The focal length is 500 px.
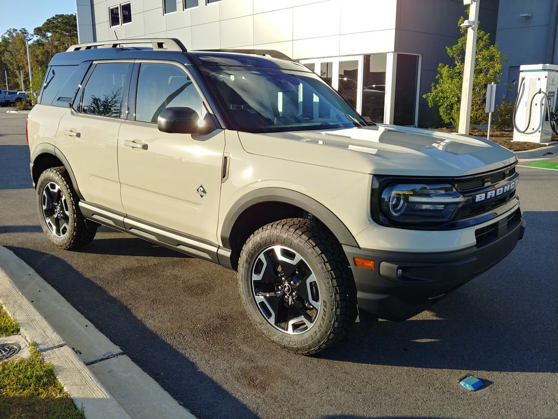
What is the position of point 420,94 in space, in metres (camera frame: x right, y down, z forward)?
(5.27, -4.30, 18.47)

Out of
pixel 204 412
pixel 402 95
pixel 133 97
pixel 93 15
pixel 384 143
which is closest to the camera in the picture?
pixel 204 412

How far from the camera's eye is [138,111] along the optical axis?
4.19 m

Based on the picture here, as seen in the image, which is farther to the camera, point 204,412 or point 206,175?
point 206,175

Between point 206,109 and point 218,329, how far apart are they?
161 centimetres

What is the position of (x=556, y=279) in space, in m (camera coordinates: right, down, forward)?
(2.53, 0.63, 4.51)

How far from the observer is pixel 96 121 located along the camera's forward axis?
14.8 ft

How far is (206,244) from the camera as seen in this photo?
3.70 metres

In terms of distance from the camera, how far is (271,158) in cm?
321

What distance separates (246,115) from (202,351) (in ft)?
5.57

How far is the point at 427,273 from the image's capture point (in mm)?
2727

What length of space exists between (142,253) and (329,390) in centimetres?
301

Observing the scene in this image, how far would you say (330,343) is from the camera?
308 cm

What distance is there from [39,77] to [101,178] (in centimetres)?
4004

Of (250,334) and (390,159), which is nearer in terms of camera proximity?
(390,159)

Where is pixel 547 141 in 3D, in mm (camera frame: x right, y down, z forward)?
(8075, -2058, 14906)

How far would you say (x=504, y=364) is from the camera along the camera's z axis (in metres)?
3.16

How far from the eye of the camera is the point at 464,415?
265 centimetres

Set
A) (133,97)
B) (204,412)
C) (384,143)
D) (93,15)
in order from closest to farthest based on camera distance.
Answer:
1. (204,412)
2. (384,143)
3. (133,97)
4. (93,15)

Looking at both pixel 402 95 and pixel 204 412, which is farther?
pixel 402 95

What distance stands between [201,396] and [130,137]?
2251 mm

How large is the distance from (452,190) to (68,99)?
3.97 m

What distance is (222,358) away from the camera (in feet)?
10.5
